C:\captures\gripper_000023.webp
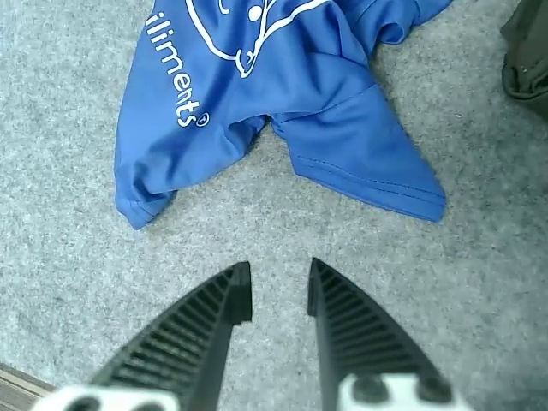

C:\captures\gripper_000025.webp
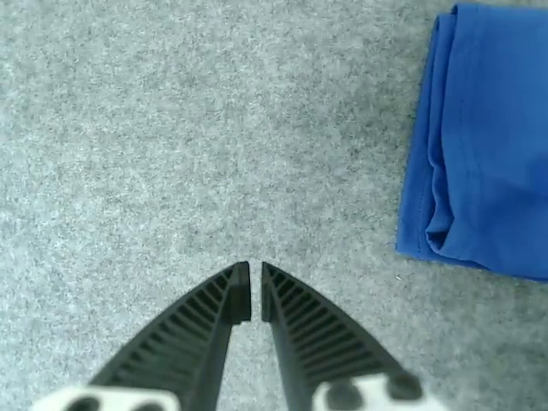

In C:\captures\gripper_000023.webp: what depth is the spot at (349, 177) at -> Maybe 26.3 cm.
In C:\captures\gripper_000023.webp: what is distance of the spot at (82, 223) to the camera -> Its depth is about 34.0 cm.
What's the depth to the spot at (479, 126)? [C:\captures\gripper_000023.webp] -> The depth is 25.5 cm.
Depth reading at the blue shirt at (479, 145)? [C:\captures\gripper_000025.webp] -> It's 20.8 cm away.
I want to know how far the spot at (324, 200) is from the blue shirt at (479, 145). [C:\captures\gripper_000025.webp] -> Roughly 8.9 cm in a straight line.
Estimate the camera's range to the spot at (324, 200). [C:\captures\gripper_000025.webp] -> About 23.8 cm.
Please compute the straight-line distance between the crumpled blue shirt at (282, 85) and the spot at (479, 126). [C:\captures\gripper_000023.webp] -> The distance is about 13.4 cm.
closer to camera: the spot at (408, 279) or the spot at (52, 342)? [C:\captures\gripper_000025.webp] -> The spot at (408, 279), it seems.
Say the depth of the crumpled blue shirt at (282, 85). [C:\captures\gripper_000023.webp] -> 23.4 cm, roughly.
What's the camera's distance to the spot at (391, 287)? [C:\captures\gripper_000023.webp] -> Maybe 26.7 cm.
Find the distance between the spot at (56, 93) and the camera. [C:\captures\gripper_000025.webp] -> Approximately 26.4 cm.
